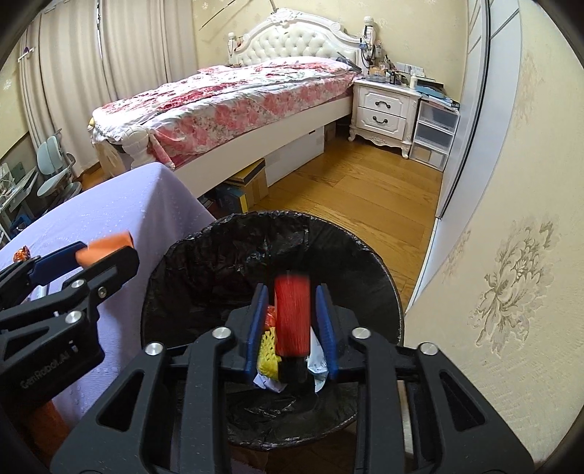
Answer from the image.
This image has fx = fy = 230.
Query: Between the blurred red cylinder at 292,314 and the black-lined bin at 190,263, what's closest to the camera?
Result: the blurred red cylinder
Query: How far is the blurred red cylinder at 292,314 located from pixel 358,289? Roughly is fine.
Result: 6 inches
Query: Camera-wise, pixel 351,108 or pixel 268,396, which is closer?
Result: pixel 268,396
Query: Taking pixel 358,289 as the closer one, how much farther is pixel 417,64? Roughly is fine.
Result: 41 inches
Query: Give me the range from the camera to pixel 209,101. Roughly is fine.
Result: 28 inches
